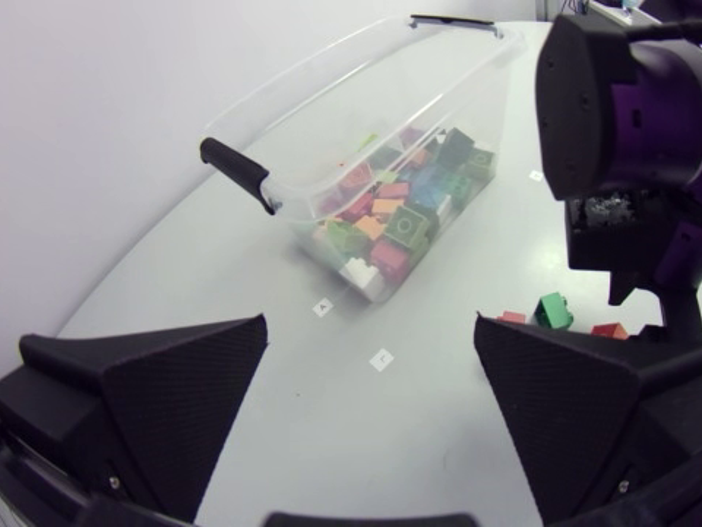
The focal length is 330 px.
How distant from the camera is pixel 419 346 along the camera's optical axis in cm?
28.6

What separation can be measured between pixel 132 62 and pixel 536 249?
2.002ft

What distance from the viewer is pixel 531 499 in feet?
0.595

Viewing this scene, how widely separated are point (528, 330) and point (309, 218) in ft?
0.411

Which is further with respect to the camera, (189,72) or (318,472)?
(189,72)

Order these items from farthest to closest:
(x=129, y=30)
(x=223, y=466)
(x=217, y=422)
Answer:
(x=129, y=30) → (x=223, y=466) → (x=217, y=422)

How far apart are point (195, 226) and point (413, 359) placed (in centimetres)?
38.9

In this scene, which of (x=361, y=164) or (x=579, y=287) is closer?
(x=361, y=164)

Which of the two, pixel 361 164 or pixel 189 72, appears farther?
pixel 189 72

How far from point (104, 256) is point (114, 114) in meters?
0.256

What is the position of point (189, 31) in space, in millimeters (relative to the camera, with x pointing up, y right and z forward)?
(365, -270, 392)

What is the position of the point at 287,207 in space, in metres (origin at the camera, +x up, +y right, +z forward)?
(0.030, -0.035, 0.176)

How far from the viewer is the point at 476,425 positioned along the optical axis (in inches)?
9.14

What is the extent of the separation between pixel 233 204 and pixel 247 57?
0.270 m

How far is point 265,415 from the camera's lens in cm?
28.8

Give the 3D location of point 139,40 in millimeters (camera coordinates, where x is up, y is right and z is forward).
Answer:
(332, -335, 346)

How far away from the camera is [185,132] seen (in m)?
0.491

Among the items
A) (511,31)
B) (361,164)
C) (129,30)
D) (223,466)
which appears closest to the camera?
(361,164)

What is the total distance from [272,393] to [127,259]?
1.320 feet

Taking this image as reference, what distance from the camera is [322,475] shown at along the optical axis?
243 millimetres

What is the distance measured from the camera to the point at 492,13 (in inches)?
31.69

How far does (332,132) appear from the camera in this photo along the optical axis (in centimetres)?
35.3

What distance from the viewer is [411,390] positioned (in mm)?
265
